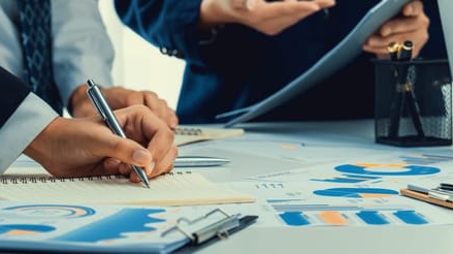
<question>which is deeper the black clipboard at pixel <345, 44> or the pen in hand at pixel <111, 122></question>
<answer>The black clipboard.</answer>
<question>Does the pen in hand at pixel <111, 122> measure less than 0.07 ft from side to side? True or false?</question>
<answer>True.</answer>
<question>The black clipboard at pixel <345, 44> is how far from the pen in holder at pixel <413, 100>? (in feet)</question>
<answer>0.3 ft.</answer>
